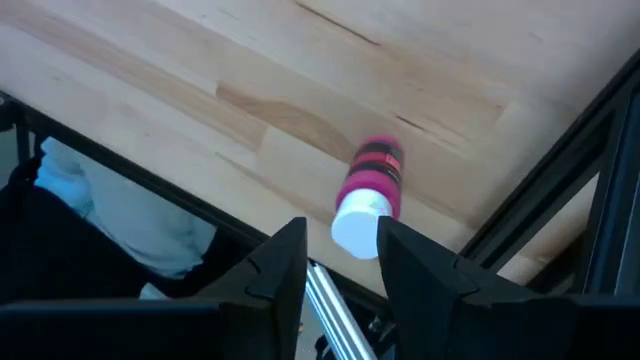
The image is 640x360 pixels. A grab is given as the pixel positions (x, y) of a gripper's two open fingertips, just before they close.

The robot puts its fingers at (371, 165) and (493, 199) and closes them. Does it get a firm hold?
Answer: No

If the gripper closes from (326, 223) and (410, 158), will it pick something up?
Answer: Yes

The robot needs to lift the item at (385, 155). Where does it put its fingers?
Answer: [[321, 183], [422, 211]]

